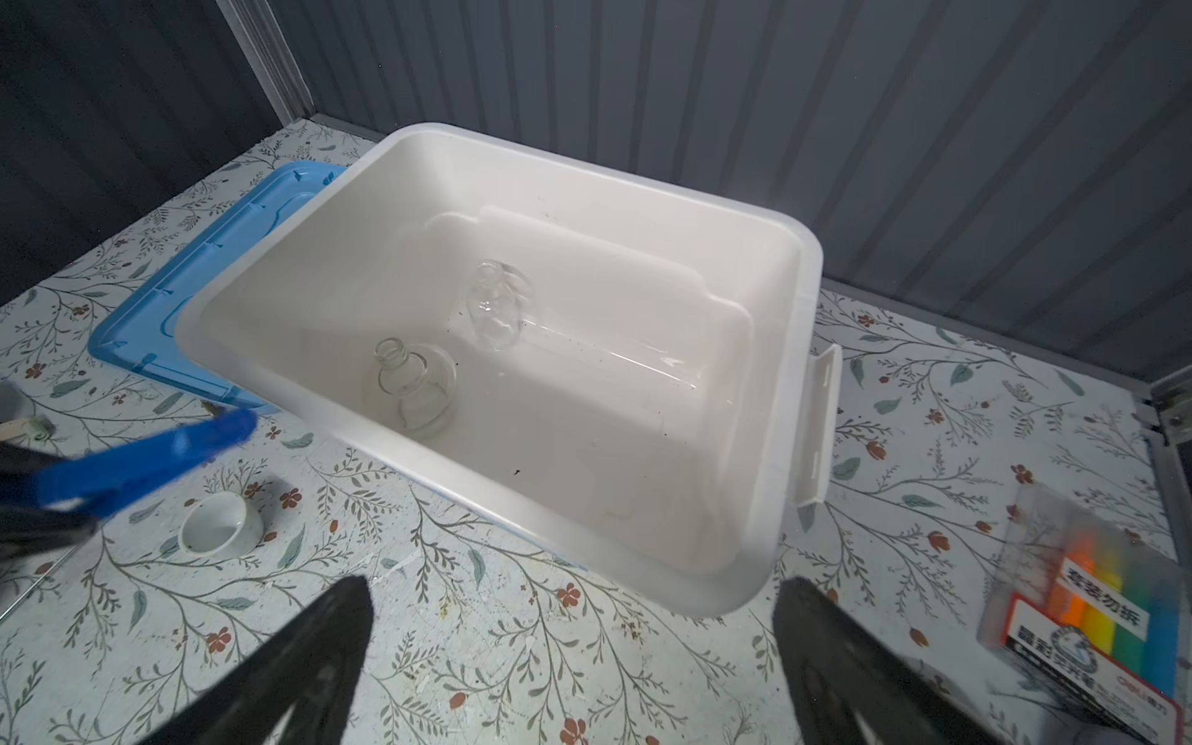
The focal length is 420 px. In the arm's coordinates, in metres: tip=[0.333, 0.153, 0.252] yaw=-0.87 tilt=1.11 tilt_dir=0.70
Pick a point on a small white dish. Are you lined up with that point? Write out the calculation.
Small white dish: at (219, 521)
Going straight down, the gripper lands at: (568, 664)
Gap right in the picture: about -0.272 m
Gap up in the picture: about 0.087 m
Picture right, in the arm's axes = (cos(yaw), sin(yaw)) = (cos(-0.87), sin(-0.87)) = (0.645, -0.764)
Picture up, in the arm's axes = (-sin(yaw), cos(yaw)) = (0.764, 0.645)
Move = gap right * picture right + gap up * picture up = -0.272 * (0.645, -0.764) + 0.087 * (0.764, 0.645) = (-0.109, 0.264) m
Target = tip + move = (0.333, 0.153) + (-0.109, 0.264) = (0.224, 0.417) m
Distance to move = sqrt((-0.109)^2 + 0.264^2) = 0.286 m
Lined up (within 0.02 m)? 0.286 >= 0.02, so no
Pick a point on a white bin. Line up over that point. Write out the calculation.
White bin: at (613, 177)
Going straight down, the gripper lands at: (568, 664)
Gap right in the picture: about 0.030 m
Gap up in the picture: about 0.261 m
Picture right, in the arm's axes = (cos(yaw), sin(yaw)) = (cos(-0.87), sin(-0.87)) = (0.645, -0.764)
Picture up, in the arm's axes = (-sin(yaw), cos(yaw)) = (0.764, 0.645)
Move = gap right * picture right + gap up * picture up = 0.030 * (0.645, -0.764) + 0.261 * (0.764, 0.645) = (0.219, 0.145) m
Target = tip + move = (0.333, 0.153) + (0.219, 0.145) = (0.552, 0.298) m
Distance to move = sqrt(0.219^2 + 0.145^2) = 0.263 m
Lined up to begin with (within 0.02 m)? 0.263 >= 0.02, so no
